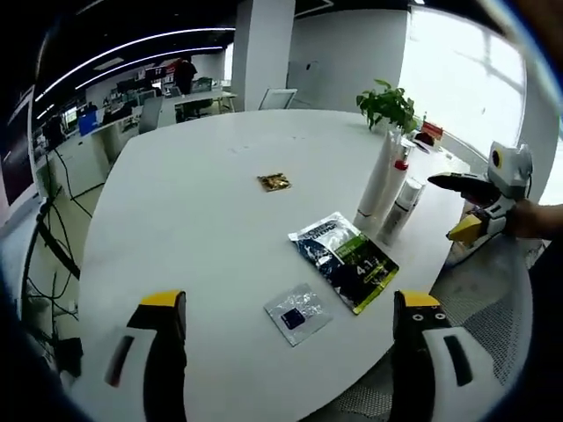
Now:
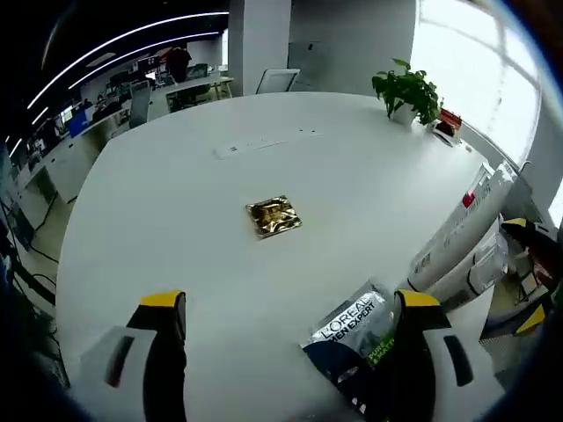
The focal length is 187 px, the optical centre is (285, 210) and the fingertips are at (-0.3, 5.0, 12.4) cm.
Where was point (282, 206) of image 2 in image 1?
[280, 177]
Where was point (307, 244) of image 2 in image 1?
[296, 196]
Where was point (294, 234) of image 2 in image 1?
[288, 191]
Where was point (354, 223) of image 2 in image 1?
[328, 189]
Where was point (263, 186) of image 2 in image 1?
[266, 167]
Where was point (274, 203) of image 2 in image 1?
[275, 176]
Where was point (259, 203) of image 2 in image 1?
[265, 176]
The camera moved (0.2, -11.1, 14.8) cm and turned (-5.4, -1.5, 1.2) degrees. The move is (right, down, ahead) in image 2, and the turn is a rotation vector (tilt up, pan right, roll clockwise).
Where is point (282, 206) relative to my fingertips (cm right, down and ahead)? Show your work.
In image 1: (280, 177)
Lens distortion: small
Without the rotation = (280, 177) rotated by (5.4, 1.5, -1.2) degrees = (284, 159)
Disparity in y = 159 - 206 = -47 px
Pixels from centre = 159 - 210 = -51 px
Depth = (focal length * move down - pixels from centre * move ahead) / disparity = (187 * (-11.1) - (-51) * 14.8) / (-47) = (-2075.7 - (-754.8)) / (-47) = -1320.9 / (-47) = 28.1 cm
Right of the camera = (x - centre x) * depth / focal length = (282 - 285) * 28.1 / 187 = -0.5 cm
Down from the camera = (y - centre y) * depth / focal length = (206 - 210) * 28.1 / 187 = -0.6 cm
Offset = (right, down, depth) - fingertips = (-0.5, -0.6, 28.1) - (-0.3, 5.0, 12.4) = (-0.2, -5.6, 15.7) cm
Between the fingers? no
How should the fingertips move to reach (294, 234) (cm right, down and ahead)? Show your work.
In image 1: (288, 191)
Lens distortion: small
Without the rotation = (288, 191) rotated by (5.4, 1.5, -1.2) degrees = (292, 173)
Disparity in y = 173 - 234 = -61 px
Pixels from centre = 173 - 210 = -37 px
Depth = (focal length * move down - pixels from centre * move ahead) / disparity = (187 * (-11.1) - (-37) * 14.8) / (-61) = (-2075.7 - (-547.6)) / (-61) = -1528.1 / (-61) = 25.1 cm
Right of the camera = (x - centre x) * depth / focal length = (294 - 285) * 25.1 / 187 = 1.2 cm
Down from the camera = (y - centre y) * depth / focal length = (234 - 210) * 25.1 / 187 = 3.2 cm
Offset = (right, down, depth) - fingertips = (1.2, 3.2, 25.1) - (-0.3, 5.0, 12.4) = (1.5, -1.8, 12.7) cm
Between the fingers? no
